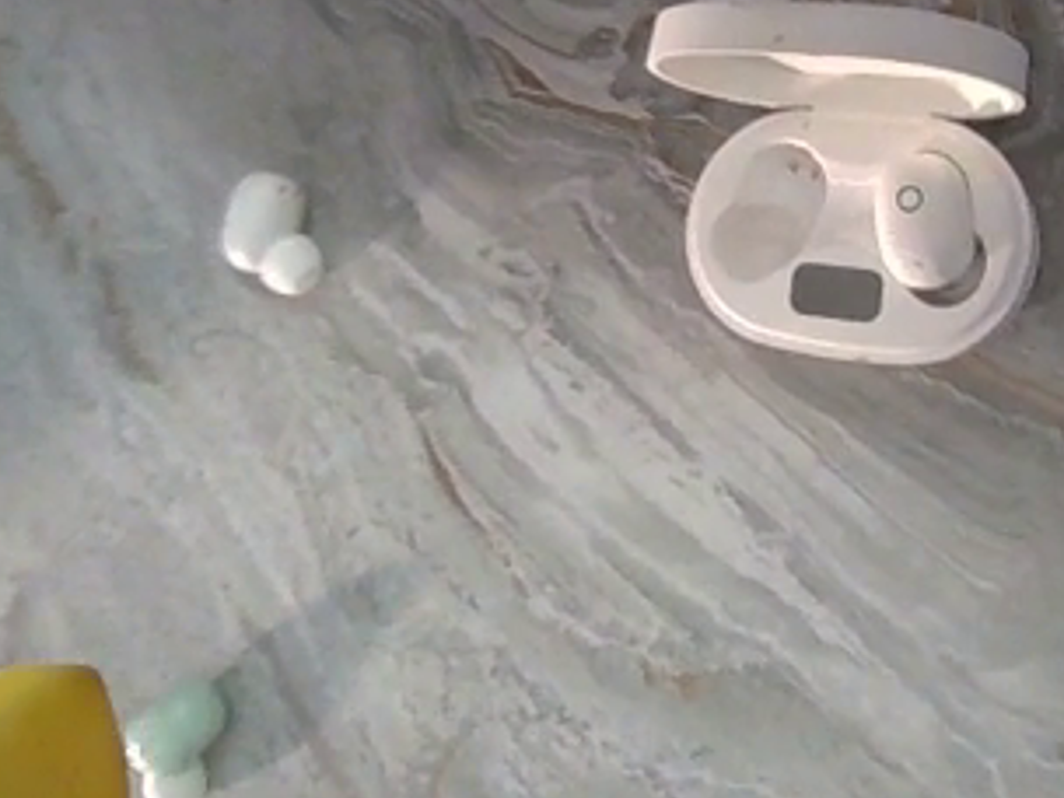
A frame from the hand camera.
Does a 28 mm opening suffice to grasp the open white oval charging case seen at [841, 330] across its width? No.
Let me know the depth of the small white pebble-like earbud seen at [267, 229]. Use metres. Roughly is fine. Roughly 0.29 m.
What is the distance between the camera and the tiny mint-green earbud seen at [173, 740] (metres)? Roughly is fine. Roughly 0.28 m.
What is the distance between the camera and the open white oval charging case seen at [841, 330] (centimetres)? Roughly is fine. Roughly 22 cm.
